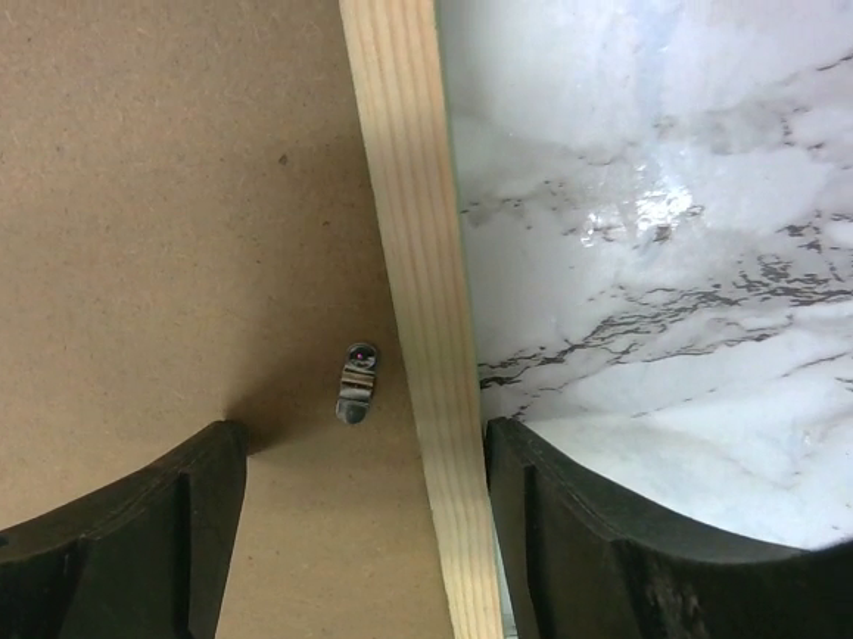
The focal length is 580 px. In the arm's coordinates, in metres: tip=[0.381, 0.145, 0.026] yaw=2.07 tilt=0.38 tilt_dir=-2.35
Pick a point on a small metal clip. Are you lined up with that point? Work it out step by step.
Small metal clip: at (358, 379)
Going straight down, the gripper lands at: (370, 416)
Offset right in the image ≈ -0.003 m
Offset up in the image ≈ 0.012 m
Image right, in the arm's axes = (cos(yaw), sin(yaw)) = (cos(2.07), sin(2.07)) = (-0.479, 0.878)
Image up, in the arm's axes = (-sin(yaw), cos(yaw)) = (-0.878, -0.479)
Move = offset right * image right + offset up * image up = -0.003 * (-0.479, 0.878) + 0.012 * (-0.878, -0.479) = (-0.009, -0.008) m
New position = tip + move = (0.381, 0.145) + (-0.009, -0.008) = (0.372, 0.137) m
Distance to move = sqrt((-0.009)^2 + (-0.008)^2) = 0.012 m
Lined up (within 0.02 m)? 0.012 < 0.02, so yes
